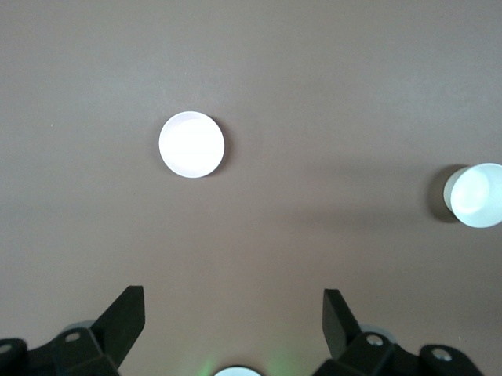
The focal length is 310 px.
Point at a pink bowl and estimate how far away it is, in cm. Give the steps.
Location: (190, 145)
Edge pixels: (191, 111), (191, 178)
Size in pixels = 178 - 111 = 67 px
Actual size ≈ 12.4 cm
Distance from the camera = focal length * actual size / size in pixels = 310 * 12.4 / 67 = 57.4 cm
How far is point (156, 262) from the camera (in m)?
0.64
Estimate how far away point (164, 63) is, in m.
0.56
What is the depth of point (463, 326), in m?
0.64
